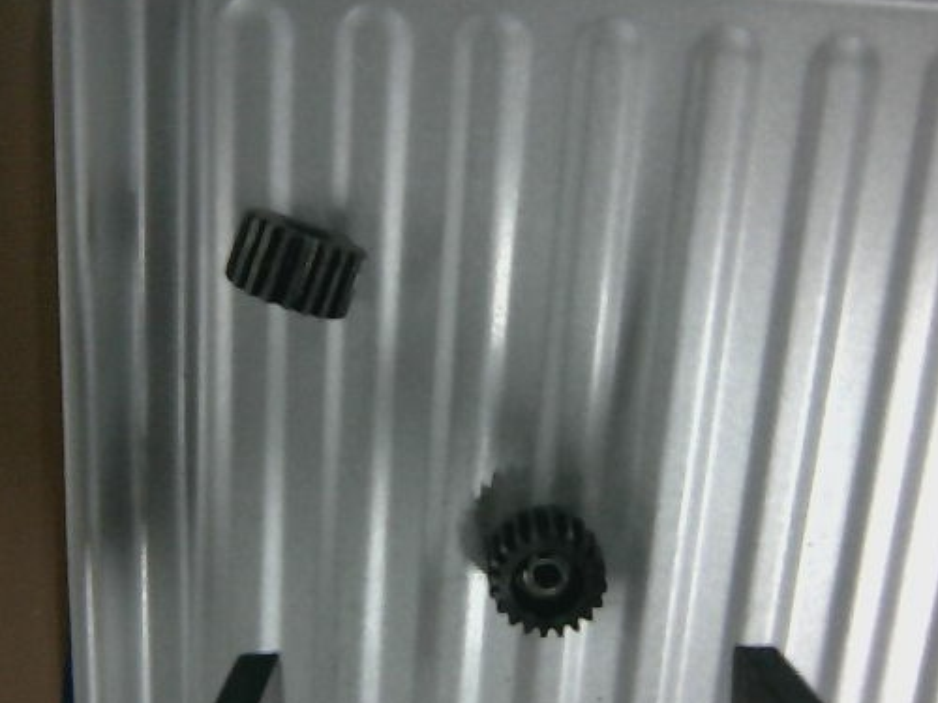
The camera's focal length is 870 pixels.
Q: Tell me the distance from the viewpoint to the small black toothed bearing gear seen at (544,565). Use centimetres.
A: 16.2 cm
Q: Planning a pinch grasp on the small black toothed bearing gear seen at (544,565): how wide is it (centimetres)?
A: 2.1 cm
